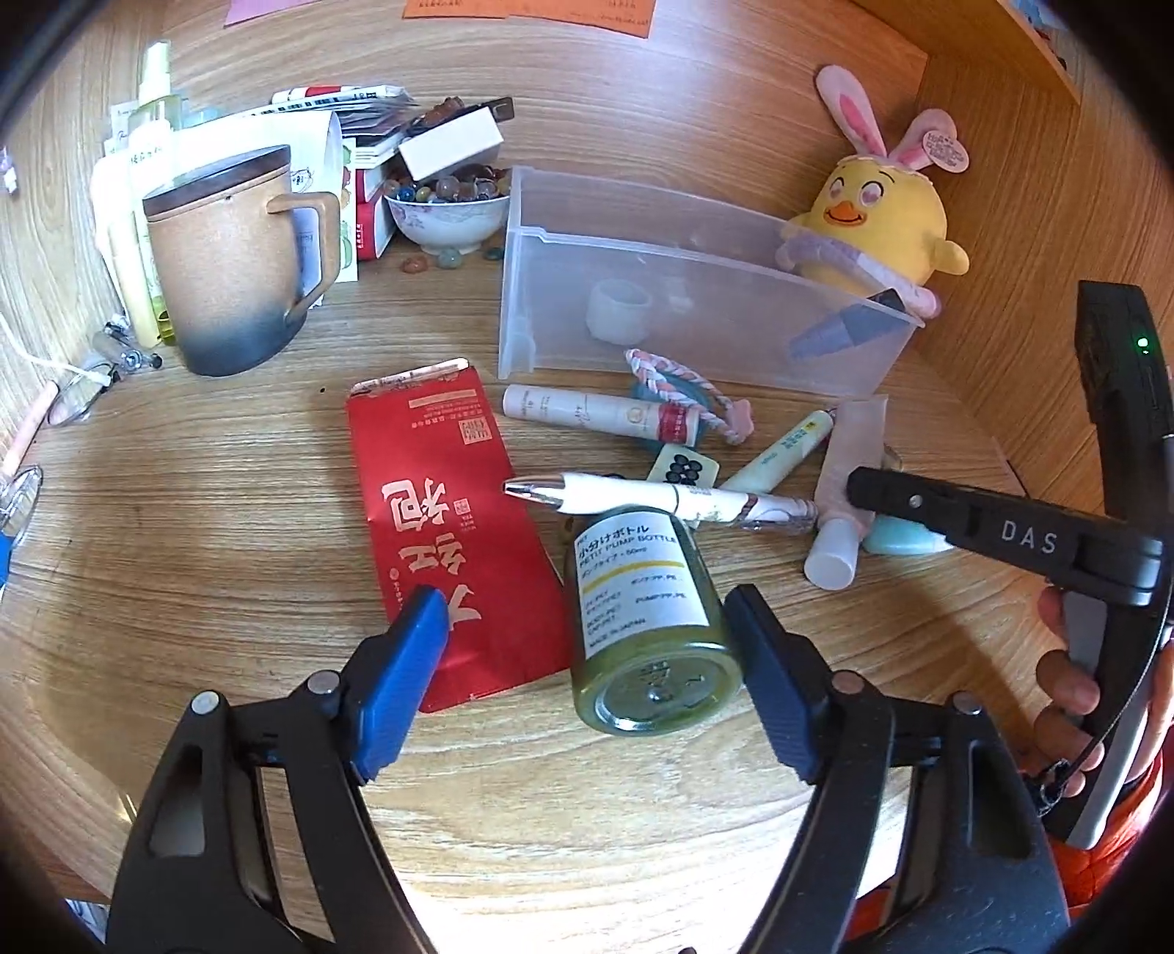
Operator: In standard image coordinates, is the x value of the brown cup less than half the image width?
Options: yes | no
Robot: yes
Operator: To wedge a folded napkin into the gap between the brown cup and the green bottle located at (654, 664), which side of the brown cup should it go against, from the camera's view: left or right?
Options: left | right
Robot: right
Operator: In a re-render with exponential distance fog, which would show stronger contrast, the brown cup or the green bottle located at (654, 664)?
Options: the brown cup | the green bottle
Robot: the green bottle
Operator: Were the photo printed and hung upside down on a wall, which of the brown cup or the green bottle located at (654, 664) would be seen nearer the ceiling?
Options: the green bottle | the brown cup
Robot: the green bottle
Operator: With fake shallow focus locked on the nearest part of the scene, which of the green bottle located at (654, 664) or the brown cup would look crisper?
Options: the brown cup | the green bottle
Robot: the green bottle
